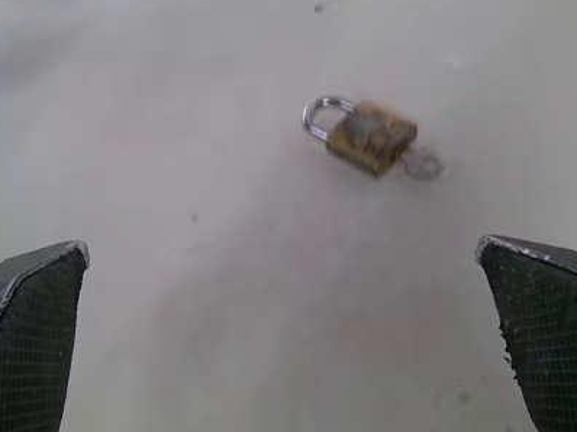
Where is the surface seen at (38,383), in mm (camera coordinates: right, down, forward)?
(-33, 22, 73)

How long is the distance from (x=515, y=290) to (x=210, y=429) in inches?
3.76

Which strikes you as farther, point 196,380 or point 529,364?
point 196,380

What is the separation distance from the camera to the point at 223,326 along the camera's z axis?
0.581 feet

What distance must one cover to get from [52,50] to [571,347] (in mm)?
279

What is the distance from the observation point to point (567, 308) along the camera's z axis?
0.263ft

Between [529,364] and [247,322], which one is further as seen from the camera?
[247,322]

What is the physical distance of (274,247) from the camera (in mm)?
192

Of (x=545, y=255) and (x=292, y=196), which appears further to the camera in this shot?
(x=292, y=196)

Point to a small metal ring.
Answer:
(422, 164)

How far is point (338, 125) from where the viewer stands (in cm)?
20.9

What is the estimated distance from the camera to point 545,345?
86mm

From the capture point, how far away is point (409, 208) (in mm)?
187

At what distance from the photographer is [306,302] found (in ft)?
0.580

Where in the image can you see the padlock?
(368, 135)

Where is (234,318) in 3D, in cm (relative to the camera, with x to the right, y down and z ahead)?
(-1.7, 3.2, 17.9)

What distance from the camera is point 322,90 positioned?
0.738 feet

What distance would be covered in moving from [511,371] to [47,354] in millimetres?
91
